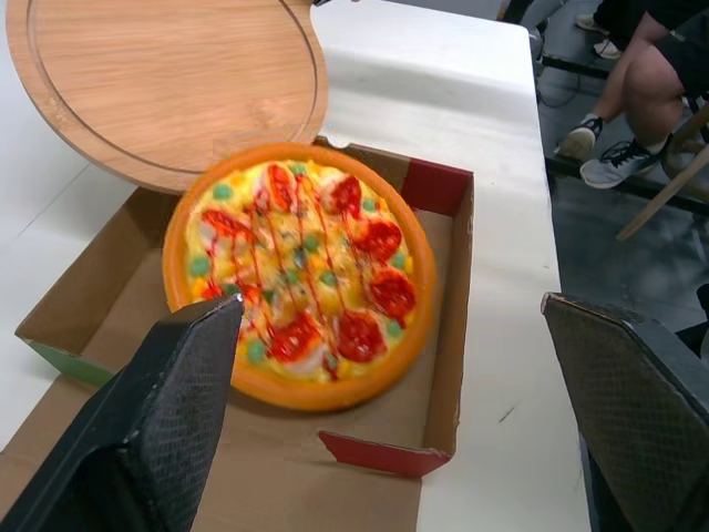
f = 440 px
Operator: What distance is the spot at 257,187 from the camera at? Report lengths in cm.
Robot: approximately 25.4cm
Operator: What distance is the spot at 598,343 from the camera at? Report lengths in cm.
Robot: approximately 7.9cm
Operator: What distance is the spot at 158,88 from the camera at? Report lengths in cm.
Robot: approximately 27.2cm
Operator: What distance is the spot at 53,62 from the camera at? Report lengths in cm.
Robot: approximately 24.3cm
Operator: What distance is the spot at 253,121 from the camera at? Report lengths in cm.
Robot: approximately 29.7cm
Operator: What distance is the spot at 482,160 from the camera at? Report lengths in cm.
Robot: approximately 42.3cm
